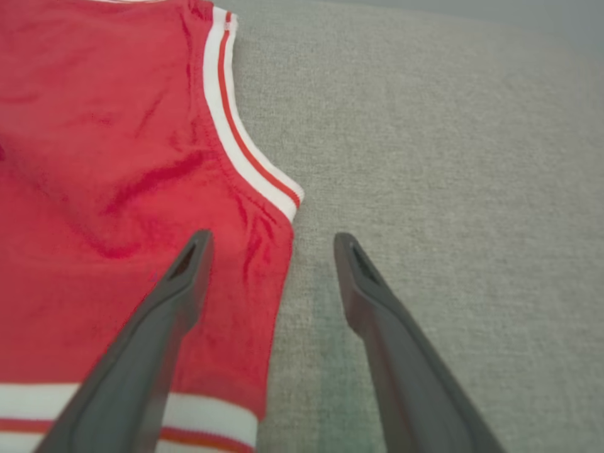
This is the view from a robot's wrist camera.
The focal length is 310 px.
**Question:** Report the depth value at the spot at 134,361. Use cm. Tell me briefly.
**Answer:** The spot at 134,361 is at a depth of 6.0 cm.

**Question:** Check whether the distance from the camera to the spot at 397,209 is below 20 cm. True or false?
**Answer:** True

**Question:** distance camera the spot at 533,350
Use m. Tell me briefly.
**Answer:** From the viewpoint of this photo, the spot at 533,350 is 0.118 m away.

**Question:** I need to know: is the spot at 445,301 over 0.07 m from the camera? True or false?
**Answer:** True

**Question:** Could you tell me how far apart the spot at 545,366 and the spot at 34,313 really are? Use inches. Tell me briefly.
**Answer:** The spot at 34,313 lies at a distance from the spot at 545,366 of about 7.2 in.

